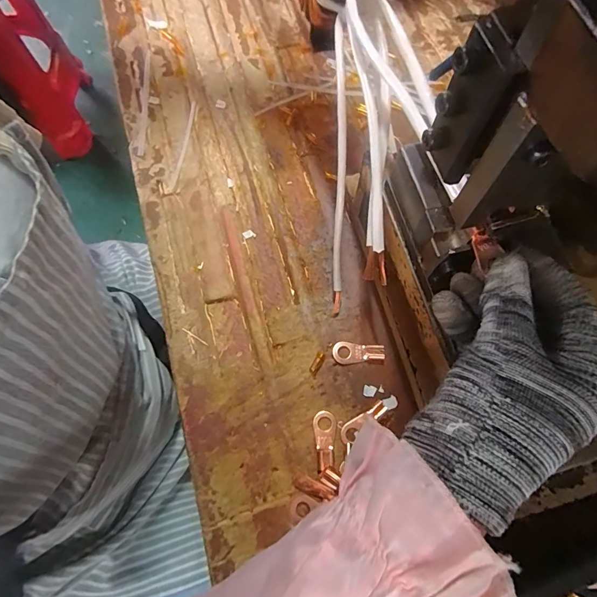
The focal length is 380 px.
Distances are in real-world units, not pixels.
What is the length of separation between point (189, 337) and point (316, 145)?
0.748 ft

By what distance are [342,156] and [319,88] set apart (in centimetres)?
17.4

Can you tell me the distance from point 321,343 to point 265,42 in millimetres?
356

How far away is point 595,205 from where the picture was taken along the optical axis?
6.15 inches

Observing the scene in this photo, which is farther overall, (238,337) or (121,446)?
(121,446)

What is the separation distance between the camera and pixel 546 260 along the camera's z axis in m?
0.18

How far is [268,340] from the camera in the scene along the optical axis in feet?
1.04

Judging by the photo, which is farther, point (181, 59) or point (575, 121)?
point (181, 59)

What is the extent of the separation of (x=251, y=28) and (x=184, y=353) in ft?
1.26

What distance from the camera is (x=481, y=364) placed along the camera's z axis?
152 mm

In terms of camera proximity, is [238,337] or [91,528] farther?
[91,528]

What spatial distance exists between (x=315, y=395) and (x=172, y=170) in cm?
25.1

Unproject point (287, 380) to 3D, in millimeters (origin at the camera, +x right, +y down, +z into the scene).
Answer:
(-7, 65, 304)

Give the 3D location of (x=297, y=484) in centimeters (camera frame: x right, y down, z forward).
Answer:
(0.0, 13.3, 27.6)

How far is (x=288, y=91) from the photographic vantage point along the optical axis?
1.347 feet

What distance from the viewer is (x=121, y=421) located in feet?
1.15

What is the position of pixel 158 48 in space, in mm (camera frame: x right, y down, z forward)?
(-152, -275, 428)

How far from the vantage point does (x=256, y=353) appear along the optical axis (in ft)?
1.02

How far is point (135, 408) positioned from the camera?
361 millimetres

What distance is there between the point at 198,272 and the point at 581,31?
293 mm

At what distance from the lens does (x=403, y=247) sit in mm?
255

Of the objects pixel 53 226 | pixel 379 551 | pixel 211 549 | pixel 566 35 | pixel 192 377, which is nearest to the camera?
pixel 566 35

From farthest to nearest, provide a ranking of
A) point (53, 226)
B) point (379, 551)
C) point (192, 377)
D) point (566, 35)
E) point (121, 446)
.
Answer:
1. point (121, 446)
2. point (192, 377)
3. point (53, 226)
4. point (379, 551)
5. point (566, 35)
